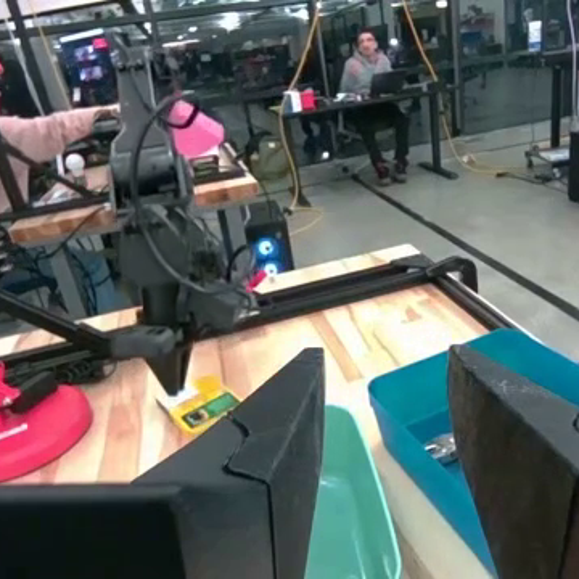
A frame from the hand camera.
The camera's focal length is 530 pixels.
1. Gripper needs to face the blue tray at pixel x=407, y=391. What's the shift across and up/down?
0.051 meters right and 0.230 meters down in the gripper's own frame.
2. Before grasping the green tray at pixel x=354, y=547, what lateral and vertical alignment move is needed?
Adjust 0.004 meters left and 0.285 meters down.
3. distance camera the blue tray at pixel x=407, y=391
Roughly 0.533 meters from the viewpoint.
